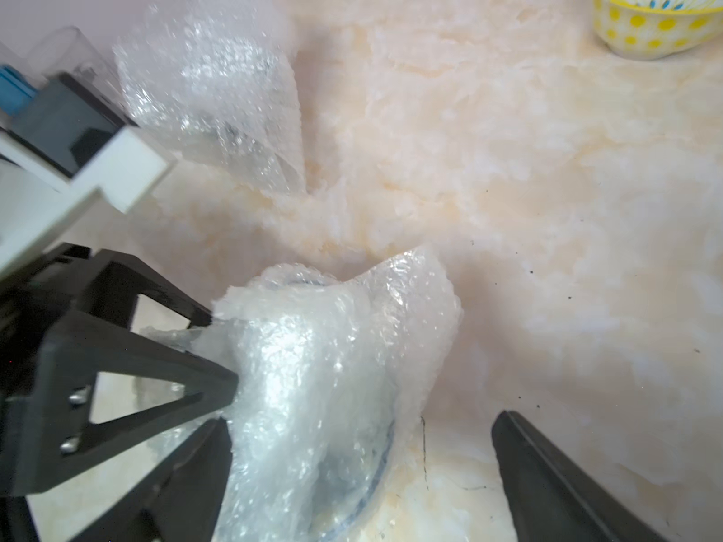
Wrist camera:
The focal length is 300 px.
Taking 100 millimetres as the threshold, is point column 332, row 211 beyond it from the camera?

Yes

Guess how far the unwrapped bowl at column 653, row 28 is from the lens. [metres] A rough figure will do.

~0.20 metres

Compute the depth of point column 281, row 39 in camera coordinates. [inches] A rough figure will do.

~11 inches

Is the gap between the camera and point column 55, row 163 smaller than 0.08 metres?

No

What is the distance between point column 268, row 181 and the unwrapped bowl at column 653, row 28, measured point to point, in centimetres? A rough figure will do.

~30 centimetres

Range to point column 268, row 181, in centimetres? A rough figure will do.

~26 centimetres

